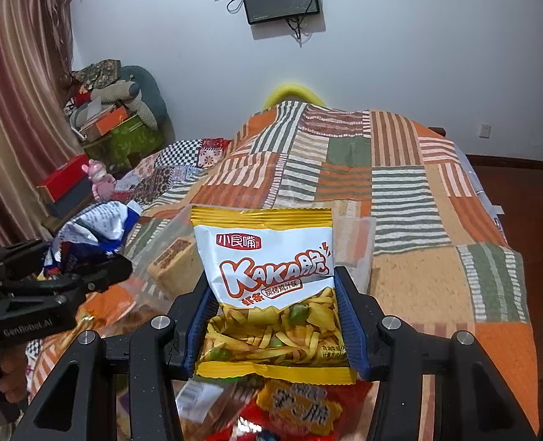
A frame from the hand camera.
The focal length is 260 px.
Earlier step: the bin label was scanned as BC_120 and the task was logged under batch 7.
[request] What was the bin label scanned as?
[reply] BC_120
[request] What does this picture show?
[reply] A black gripper holds a yellow and white KAKA snack packet in front of a clear bin of packets, with a patchwork-covered bed behind it.
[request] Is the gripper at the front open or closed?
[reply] It is closed around a packet.
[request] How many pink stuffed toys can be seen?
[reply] There is one pink stuffed toy.
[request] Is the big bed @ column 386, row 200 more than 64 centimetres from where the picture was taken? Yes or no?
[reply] no
